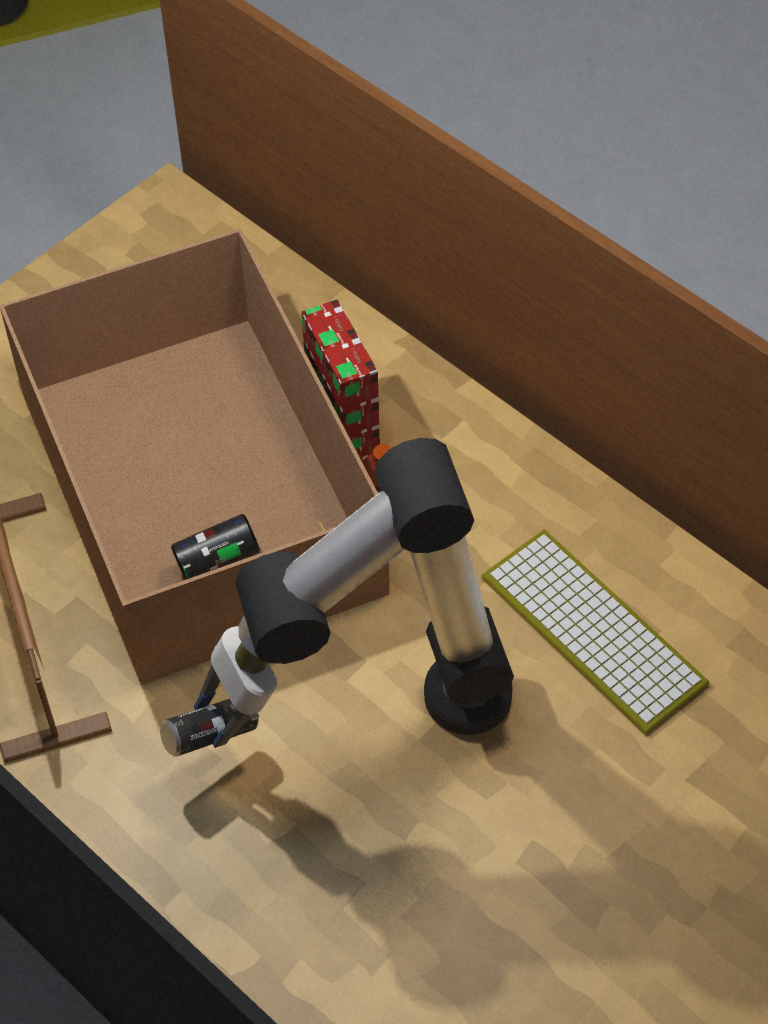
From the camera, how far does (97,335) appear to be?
3.231 m

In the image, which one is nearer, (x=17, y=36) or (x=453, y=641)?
(x=453, y=641)

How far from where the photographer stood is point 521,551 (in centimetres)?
306.2

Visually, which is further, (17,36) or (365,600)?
(17,36)

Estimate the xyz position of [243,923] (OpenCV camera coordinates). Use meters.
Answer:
(-0.193, 0.564, 2.739)

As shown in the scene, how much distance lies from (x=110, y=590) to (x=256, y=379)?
0.540 m

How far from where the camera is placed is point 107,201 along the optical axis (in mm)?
4426

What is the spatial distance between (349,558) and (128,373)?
945 mm

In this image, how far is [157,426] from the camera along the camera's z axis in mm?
3228

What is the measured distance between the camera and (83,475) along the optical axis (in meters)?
3.174

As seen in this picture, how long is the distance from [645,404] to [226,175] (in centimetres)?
94.6

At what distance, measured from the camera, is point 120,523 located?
3120mm

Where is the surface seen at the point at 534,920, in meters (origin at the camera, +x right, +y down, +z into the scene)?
(0.206, 0.560, 2.735)

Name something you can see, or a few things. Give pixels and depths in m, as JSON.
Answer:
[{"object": "can", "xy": [199, 728], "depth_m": 2.752}]

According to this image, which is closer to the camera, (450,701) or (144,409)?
(450,701)

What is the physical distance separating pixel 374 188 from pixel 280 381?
1.141ft

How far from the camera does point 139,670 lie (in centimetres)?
292.3

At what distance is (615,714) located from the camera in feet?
9.568
